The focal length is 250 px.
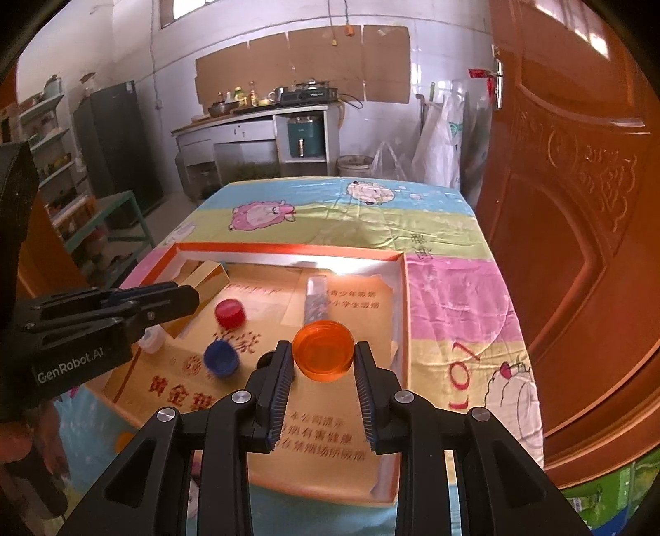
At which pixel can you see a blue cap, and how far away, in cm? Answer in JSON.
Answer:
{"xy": [222, 358], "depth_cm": 19.4}

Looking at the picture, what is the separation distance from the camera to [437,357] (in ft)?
0.66

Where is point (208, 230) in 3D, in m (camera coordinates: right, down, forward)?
(-0.196, -0.088, 0.392)

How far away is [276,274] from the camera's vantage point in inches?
11.42

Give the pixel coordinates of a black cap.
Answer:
(266, 360)

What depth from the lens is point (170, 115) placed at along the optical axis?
1.78m

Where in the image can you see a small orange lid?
(124,441)

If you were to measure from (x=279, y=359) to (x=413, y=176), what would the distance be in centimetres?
139.0

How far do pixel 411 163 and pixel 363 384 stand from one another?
153.2 cm

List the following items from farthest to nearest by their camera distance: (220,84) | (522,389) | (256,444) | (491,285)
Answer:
(220,84)
(491,285)
(522,389)
(256,444)

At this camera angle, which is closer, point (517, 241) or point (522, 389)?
point (522, 389)

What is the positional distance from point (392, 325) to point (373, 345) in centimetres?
2.7

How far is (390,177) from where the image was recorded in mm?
1104

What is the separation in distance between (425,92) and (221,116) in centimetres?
146.5

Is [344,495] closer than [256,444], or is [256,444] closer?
[256,444]

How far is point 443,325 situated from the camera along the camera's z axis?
0.23m

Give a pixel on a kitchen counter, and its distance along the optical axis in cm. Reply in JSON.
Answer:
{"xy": [256, 124], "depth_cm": 134.0}

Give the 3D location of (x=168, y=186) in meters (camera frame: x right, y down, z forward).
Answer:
(-1.770, -1.078, 2.321)

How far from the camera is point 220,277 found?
16.6cm

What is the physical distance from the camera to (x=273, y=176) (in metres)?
1.69

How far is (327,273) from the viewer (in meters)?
0.28

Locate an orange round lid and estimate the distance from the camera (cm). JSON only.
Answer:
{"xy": [324, 349], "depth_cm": 11.9}
